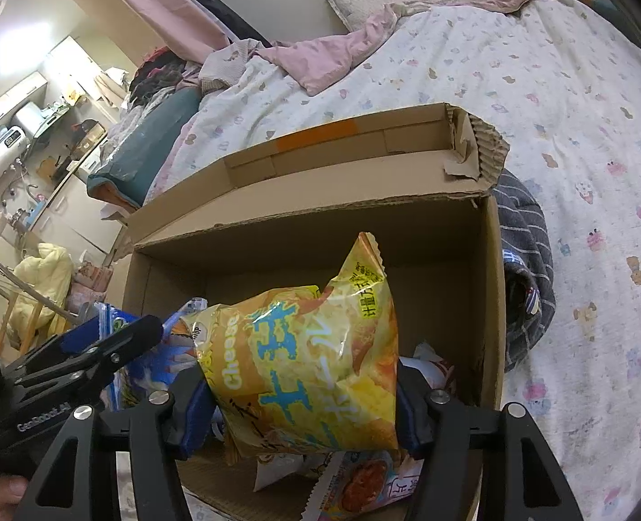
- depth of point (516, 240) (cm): 16.7
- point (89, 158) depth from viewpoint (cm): 187.3
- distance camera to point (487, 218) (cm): 10.7
